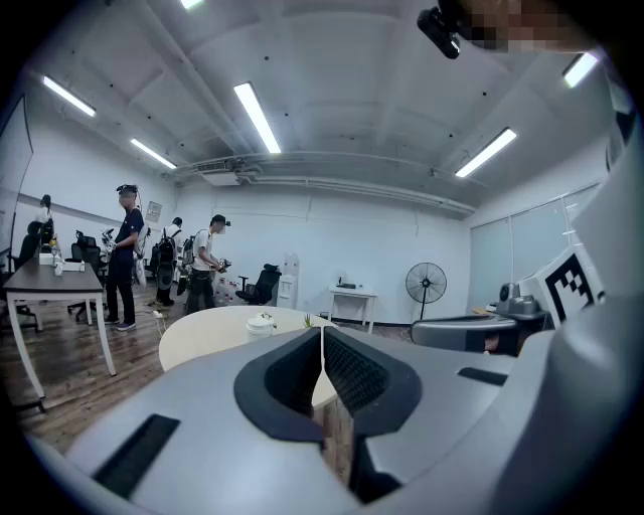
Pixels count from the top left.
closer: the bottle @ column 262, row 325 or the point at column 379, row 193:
the bottle @ column 262, row 325
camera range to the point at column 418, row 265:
2.76 m
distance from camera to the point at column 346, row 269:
3.01 m
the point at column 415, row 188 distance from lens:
2.91 m
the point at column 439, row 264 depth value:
2.86 m
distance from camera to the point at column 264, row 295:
2.69 m
